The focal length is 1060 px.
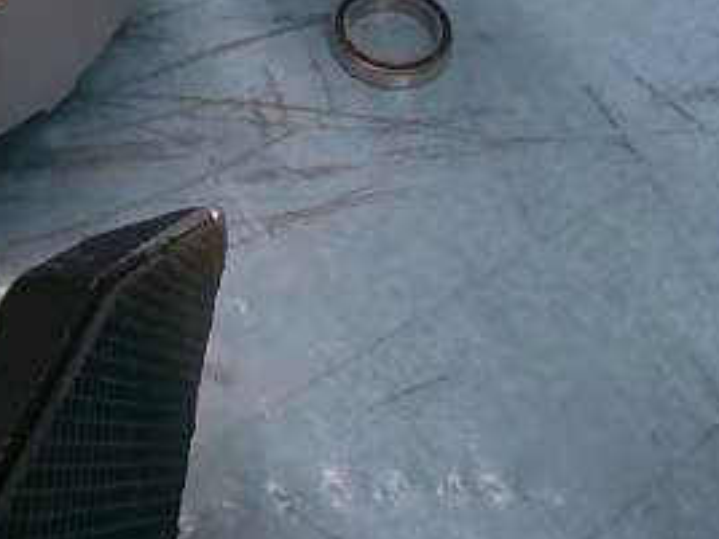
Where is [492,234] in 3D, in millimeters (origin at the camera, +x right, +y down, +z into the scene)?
(20, -6, 163)

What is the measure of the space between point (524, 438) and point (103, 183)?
71 millimetres

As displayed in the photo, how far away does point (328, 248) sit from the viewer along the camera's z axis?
6.22 inches

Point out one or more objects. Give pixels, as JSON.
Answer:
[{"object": "small silver metal ring", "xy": [393, 36]}]

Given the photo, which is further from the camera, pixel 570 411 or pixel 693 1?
pixel 693 1

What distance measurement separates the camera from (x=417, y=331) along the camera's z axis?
154 millimetres

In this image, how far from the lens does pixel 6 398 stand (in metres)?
0.07

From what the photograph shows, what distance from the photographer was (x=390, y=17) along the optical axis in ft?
0.60

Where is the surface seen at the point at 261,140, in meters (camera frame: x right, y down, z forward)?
(-0.015, -0.020, 0.166)

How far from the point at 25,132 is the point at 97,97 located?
0.039 feet

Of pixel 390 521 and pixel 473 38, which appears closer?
pixel 390 521

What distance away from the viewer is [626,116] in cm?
17.8

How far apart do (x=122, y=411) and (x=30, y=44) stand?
7.6 cm

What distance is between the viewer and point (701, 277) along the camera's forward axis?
165mm

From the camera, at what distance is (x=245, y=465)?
14.2 centimetres

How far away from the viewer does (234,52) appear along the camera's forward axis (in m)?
0.17

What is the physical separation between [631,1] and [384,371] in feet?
0.30

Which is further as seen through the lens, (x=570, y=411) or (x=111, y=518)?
(x=570, y=411)
